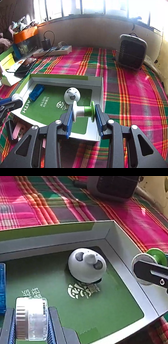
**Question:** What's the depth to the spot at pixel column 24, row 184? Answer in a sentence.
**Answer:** The range from the camera to the spot at pixel column 24, row 184 is 14.0 in.

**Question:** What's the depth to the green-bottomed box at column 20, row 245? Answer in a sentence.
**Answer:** The range from the camera to the green-bottomed box at column 20, row 245 is 8.3 in.

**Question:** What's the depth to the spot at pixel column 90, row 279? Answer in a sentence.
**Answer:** The range from the camera to the spot at pixel column 90, row 279 is 8.5 in.

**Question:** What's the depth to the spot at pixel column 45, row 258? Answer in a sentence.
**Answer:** The range from the camera to the spot at pixel column 45, row 258 is 8.9 in.

